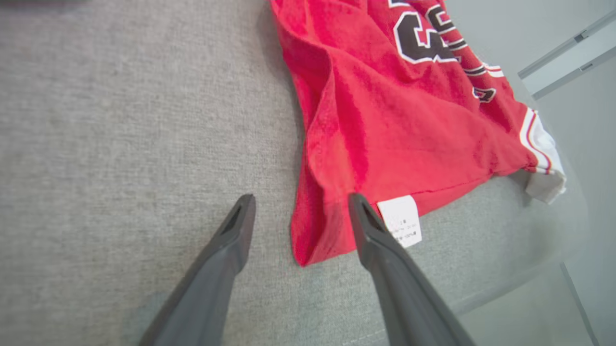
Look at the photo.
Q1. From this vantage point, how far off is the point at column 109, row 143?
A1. About 0.098 m.

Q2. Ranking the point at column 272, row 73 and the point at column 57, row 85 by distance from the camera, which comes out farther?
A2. The point at column 272, row 73.

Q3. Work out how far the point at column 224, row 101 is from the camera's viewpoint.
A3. About 0.127 m.

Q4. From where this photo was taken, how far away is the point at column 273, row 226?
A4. About 0.123 m.

